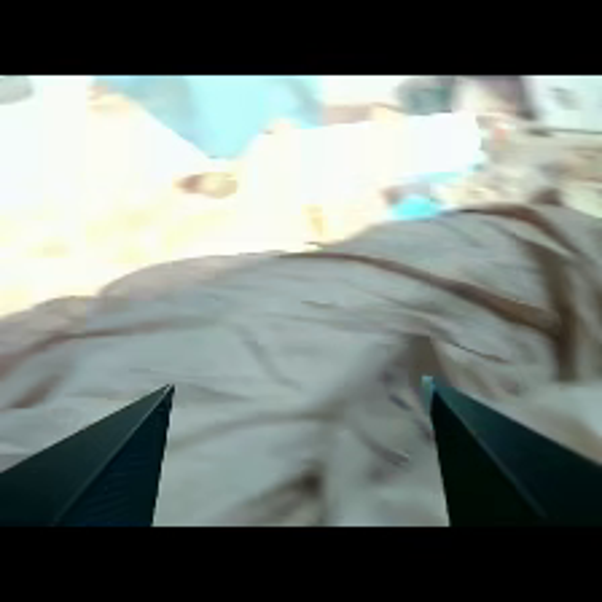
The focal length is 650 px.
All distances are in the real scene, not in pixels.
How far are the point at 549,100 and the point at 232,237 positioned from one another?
0.255 m

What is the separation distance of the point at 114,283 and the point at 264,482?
0.156m

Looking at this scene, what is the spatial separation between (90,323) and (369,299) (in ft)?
0.589

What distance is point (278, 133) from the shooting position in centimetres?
43.5

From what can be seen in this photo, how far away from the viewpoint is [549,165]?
46.2 centimetres

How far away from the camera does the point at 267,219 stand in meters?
0.429

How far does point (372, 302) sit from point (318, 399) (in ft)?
0.241

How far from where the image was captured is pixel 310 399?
1.347 feet

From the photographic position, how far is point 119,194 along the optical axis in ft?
1.369

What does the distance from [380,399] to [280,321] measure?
0.081 m

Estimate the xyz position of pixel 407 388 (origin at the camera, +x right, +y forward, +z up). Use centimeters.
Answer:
(8.2, 42.1, -5.0)

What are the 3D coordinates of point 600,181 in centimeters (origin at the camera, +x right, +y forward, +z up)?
(22.8, 46.1, 9.3)

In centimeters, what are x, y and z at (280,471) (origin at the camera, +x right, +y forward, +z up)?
(0.0, 38.5, -9.6)

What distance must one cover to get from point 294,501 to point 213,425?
2.57 inches

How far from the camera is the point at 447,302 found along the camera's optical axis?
1.434 ft

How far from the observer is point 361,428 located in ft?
1.321

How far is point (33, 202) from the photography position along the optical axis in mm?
411

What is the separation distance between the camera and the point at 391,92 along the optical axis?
453 mm
